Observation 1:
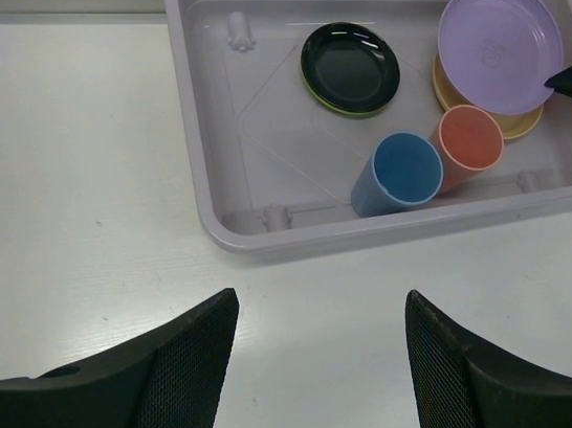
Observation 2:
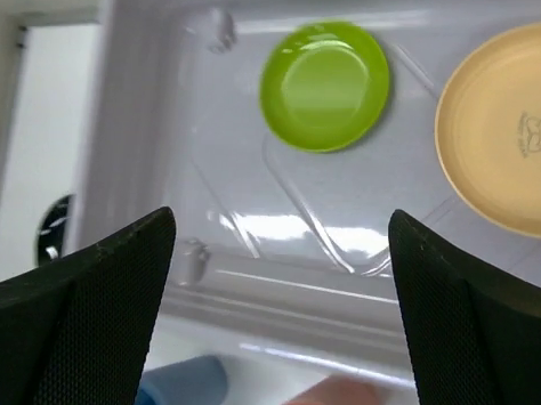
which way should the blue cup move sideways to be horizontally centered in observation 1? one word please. left
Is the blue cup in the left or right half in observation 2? left
